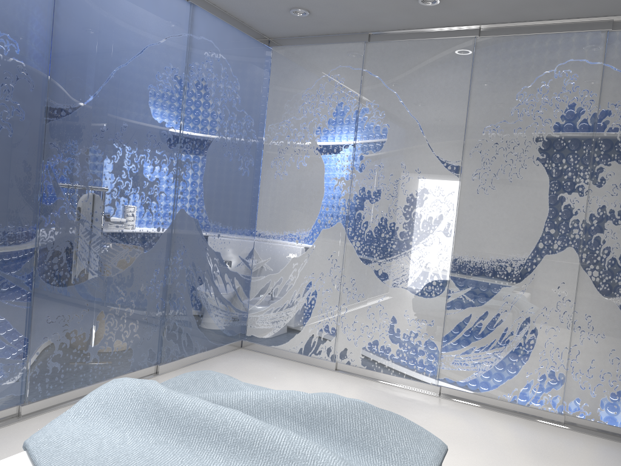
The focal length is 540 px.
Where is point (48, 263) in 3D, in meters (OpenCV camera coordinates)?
(-1.48, 0.17, 3.03)

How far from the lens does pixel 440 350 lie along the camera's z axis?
4045mm

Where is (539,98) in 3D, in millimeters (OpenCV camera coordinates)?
(1599, -938, 3755)

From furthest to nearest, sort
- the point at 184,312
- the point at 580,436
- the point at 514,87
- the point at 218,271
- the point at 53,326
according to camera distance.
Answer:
the point at 218,271
the point at 184,312
the point at 514,87
the point at 580,436
the point at 53,326

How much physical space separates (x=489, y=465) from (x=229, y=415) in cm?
180

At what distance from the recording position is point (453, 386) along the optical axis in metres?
4.03

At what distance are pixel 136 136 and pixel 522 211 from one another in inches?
106

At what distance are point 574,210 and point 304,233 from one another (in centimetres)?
205

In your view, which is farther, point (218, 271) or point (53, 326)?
point (218, 271)

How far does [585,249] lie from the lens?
3.64 meters

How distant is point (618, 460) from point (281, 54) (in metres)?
3.86

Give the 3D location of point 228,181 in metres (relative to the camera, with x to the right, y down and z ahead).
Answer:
(-0.67, -0.42, 4.41)

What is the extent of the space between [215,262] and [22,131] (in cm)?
187

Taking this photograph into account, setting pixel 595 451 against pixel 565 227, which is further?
pixel 565 227

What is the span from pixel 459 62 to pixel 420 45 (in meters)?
0.34

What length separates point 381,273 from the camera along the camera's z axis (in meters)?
4.26

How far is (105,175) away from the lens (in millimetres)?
3320

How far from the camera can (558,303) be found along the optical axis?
370 cm

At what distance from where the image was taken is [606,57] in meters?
3.59

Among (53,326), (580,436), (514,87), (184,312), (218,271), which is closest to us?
(53,326)

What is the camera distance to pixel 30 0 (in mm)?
2798

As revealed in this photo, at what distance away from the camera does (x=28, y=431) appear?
9.36 ft

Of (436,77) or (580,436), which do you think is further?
(436,77)
